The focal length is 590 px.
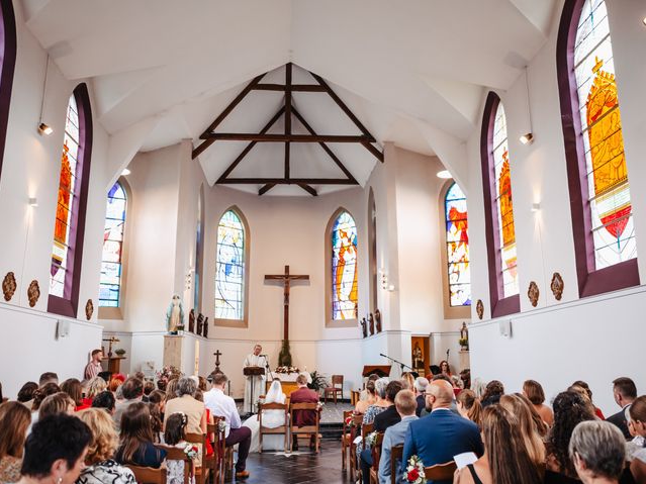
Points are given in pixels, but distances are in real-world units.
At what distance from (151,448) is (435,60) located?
8.20 metres

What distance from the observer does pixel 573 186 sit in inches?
296

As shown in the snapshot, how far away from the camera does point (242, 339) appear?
18730 mm

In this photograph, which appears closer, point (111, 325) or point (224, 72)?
point (224, 72)

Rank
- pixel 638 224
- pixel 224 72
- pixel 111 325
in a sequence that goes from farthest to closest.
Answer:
pixel 111 325 > pixel 224 72 > pixel 638 224

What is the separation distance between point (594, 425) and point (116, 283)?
14.0 m

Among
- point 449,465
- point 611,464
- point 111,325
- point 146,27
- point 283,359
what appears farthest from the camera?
point 283,359

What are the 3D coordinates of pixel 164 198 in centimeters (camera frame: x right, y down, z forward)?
(-401, -110, 1490)

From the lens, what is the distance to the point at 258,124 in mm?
17204

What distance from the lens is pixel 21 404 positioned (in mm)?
2859

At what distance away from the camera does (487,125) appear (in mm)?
10684

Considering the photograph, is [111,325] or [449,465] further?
[111,325]

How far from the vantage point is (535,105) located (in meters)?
8.57

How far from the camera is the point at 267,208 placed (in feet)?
65.7

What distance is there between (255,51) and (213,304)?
8.61m

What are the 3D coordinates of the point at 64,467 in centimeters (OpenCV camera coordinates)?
(-91, 79, 207)

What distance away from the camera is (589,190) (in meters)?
7.34

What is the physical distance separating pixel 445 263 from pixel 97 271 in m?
8.74

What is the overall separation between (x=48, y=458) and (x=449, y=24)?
8.54m

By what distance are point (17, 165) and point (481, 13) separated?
6626 mm

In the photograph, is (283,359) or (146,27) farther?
(283,359)

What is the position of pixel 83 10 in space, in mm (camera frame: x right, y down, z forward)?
(-3192, -3085, 7855)

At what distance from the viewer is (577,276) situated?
7.35 metres
